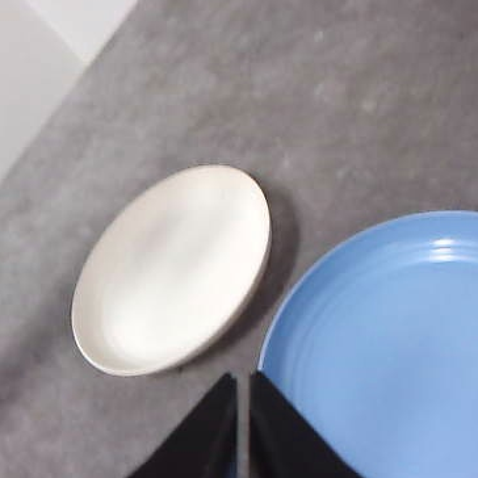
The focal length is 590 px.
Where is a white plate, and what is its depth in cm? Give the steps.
Position in the image: (172, 271)
Endpoints: (86, 357), (257, 186)
Size in the image = √((257 - 86)² + (357 - 186)²) = 242 px
Physical size ≈ 19.5 cm
Distance = focal length · physical size / size in the image = 590 · 19.5 / 242 = 47.5 cm
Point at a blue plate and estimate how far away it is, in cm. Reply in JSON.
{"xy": [447, 347], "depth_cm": 34.1}
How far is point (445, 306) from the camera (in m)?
0.354
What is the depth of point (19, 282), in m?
0.640
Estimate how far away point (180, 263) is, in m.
0.509
